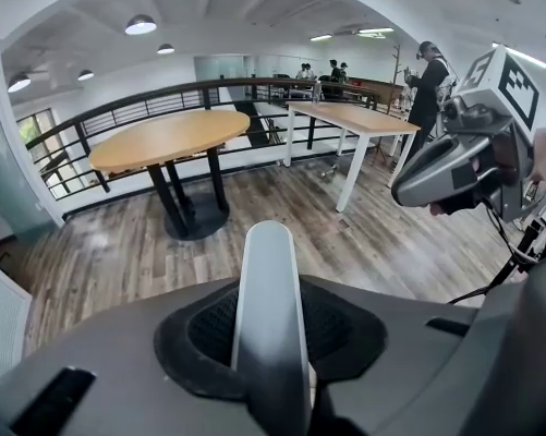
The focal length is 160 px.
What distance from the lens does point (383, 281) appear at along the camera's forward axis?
0.957 meters

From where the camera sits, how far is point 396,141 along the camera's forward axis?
2.220 metres

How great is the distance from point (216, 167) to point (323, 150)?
64.05 inches

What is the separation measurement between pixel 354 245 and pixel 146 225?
1683 mm

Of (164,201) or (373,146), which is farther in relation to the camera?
(373,146)

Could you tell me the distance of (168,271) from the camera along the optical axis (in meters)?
0.959

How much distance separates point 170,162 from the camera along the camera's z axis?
1107 millimetres

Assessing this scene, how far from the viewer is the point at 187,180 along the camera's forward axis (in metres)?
1.638

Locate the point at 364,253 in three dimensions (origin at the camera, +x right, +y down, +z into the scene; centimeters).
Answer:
(65.9, 26.8, 111.5)

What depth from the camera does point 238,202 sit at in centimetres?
145.3

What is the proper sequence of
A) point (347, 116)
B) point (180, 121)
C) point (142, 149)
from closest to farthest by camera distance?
point (142, 149)
point (180, 121)
point (347, 116)

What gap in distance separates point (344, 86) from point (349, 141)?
97.0 cm

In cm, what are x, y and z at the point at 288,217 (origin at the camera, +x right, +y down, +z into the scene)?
(12.5, -0.3, 134.8)

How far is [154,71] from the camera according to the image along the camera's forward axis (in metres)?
3.451

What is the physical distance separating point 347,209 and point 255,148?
1338mm

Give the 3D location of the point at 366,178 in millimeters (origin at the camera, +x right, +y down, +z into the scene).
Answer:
(1151, -462, 1825)

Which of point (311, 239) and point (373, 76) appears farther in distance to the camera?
point (373, 76)

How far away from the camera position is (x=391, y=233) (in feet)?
4.051

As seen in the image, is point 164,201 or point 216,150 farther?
point 216,150

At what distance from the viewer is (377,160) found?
2202 millimetres

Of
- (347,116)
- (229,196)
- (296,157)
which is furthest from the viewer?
(296,157)

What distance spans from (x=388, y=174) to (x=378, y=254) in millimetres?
1392

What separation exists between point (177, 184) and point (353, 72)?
727.5 cm
